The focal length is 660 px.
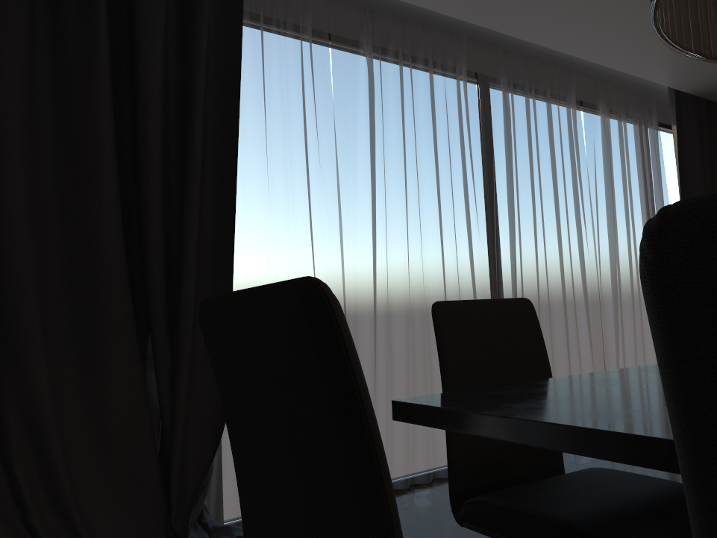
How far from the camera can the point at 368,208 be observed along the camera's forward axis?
3549mm

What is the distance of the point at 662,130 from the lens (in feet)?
18.1

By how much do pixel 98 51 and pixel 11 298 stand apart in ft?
3.26

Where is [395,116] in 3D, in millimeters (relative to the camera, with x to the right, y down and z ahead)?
(215, -874, 3735)

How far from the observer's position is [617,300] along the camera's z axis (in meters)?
4.69

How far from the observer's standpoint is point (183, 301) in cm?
280

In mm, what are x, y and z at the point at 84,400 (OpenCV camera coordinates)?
(-1025, 495, 2627)

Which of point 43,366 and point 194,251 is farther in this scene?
point 194,251

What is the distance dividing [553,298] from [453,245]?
984 mm

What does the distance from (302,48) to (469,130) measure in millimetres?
1185

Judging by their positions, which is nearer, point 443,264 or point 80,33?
point 80,33

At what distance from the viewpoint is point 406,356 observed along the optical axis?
3605 mm

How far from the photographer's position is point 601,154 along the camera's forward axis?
4.83m

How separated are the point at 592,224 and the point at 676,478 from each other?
1.98 meters

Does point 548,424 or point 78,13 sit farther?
point 78,13

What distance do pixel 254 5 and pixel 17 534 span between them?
247 cm

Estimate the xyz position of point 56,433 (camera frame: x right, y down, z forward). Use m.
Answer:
(-1.07, 0.59, 2.49)

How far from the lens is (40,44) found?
8.74 ft

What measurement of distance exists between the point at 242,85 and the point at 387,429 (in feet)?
6.25

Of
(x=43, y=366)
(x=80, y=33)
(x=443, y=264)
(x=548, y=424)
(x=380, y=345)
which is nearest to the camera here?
(x=548, y=424)

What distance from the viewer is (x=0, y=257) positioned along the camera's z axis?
2.45 meters

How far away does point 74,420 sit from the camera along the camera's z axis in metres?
2.60

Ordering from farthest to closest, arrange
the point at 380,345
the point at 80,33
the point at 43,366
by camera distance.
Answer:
the point at 380,345 > the point at 80,33 > the point at 43,366
